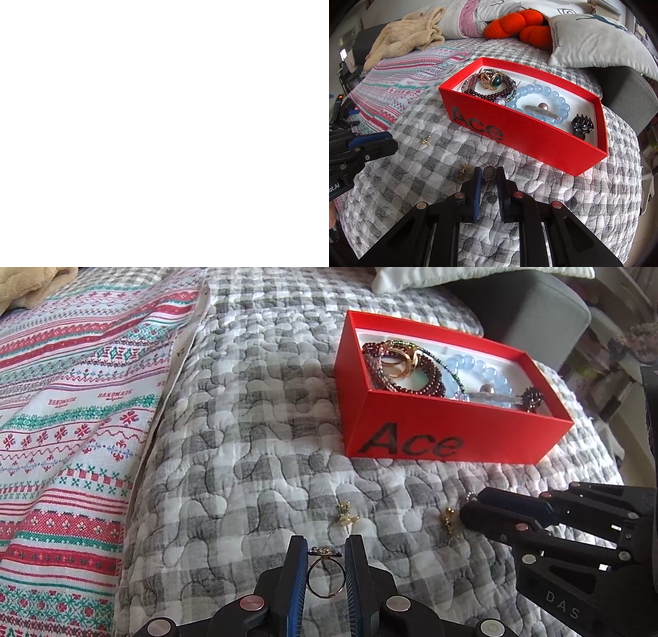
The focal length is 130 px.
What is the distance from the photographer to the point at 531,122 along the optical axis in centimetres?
9.6

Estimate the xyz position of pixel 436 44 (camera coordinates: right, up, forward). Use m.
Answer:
(-0.320, 0.567, 0.551)

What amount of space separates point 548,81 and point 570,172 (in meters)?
0.118

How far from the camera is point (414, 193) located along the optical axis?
0.359 ft

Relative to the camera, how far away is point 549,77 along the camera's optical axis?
0.137 metres

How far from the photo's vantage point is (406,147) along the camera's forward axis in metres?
0.143

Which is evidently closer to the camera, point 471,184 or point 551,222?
point 551,222

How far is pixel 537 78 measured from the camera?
0.148 meters

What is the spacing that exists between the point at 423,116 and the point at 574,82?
14.45 inches

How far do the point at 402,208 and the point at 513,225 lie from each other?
0.117 meters

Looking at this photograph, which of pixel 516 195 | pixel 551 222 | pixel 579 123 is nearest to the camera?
pixel 551 222

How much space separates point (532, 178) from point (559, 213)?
0.067m

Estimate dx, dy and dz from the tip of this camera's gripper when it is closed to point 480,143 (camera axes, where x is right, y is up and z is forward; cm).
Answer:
(-1.2, 3.1, 1.9)

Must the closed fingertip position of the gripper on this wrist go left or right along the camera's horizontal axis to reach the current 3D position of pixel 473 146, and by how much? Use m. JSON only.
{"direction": "left", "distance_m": 0.021}

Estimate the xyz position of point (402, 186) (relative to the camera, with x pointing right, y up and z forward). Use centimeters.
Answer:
(-10.0, -5.4, 11.2)

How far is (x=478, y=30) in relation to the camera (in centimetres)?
53.8

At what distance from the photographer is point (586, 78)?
28.0 cm

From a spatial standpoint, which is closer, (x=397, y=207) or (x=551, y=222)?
(x=551, y=222)

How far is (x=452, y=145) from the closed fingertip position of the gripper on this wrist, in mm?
57

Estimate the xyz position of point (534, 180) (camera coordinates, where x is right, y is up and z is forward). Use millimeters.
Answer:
(47, -44, 121)

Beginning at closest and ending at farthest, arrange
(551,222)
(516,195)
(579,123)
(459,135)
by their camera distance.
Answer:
(551,222)
(516,195)
(579,123)
(459,135)

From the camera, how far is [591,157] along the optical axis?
84 mm

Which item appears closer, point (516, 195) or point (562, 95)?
point (516, 195)

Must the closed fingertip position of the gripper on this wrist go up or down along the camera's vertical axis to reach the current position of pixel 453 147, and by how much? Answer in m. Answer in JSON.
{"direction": "up", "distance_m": 0.027}

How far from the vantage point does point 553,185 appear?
116 millimetres

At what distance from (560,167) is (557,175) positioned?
1.0cm

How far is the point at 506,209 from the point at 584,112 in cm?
14.0
